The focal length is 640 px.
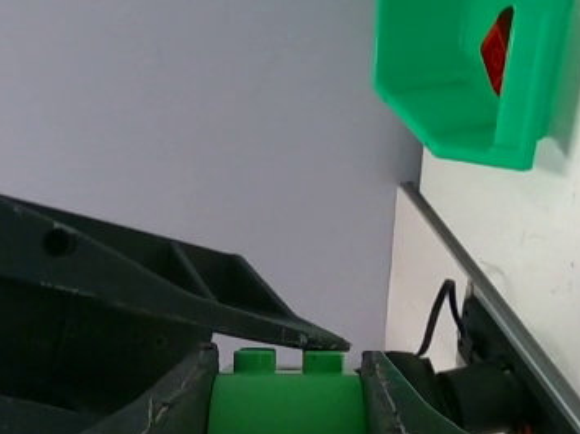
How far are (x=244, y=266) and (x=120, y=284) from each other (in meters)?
0.06

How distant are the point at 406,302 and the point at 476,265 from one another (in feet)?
0.66

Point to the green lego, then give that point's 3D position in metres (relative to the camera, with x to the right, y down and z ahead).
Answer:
[286,421], at (-0.001, 0.041, 0.125)

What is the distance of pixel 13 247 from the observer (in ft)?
0.56

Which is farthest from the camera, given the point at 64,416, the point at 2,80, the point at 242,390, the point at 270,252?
the point at 270,252

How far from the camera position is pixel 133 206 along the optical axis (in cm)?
70.5

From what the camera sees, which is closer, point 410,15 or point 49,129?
point 410,15

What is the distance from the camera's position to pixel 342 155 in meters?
0.73

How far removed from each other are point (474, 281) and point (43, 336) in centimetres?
47.1

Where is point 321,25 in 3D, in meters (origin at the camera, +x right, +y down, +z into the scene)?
(0.031, -0.186, 0.647)

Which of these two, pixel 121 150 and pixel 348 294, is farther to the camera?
pixel 348 294

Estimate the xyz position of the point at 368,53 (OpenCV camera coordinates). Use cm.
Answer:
(8.0, -16.6, 67.1)

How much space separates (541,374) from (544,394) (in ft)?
0.05

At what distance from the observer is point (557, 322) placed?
47.4 cm

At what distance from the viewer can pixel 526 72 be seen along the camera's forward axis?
16.14 inches

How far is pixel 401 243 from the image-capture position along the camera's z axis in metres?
0.78

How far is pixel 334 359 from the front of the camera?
5.46 inches

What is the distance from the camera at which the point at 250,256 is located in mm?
774
